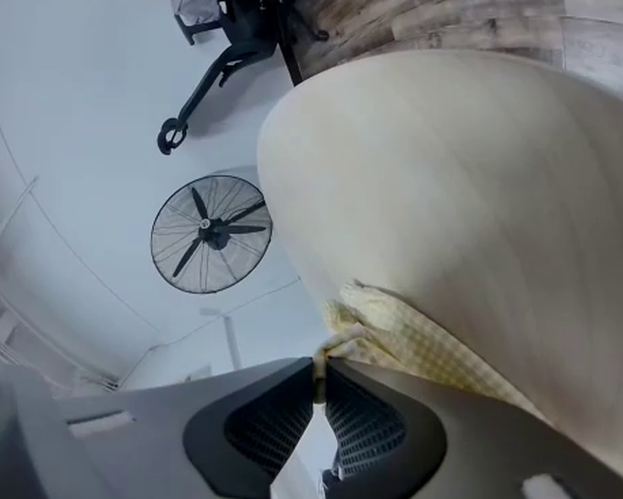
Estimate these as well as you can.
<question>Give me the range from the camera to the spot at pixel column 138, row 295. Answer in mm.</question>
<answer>The camera is 1408 millimetres from the spot at pixel column 138, row 295.</answer>
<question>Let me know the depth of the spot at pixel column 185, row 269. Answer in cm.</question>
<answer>The camera is 107.0 centimetres from the spot at pixel column 185, row 269.</answer>
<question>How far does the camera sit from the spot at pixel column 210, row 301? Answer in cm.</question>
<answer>Depth: 170.5 centimetres.</answer>
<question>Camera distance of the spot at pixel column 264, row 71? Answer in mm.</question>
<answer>Depth: 1154 millimetres.</answer>
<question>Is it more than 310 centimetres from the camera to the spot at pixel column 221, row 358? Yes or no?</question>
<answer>No</answer>
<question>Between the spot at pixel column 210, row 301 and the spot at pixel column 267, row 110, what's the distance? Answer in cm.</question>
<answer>My estimate is 160.3 centimetres.</answer>
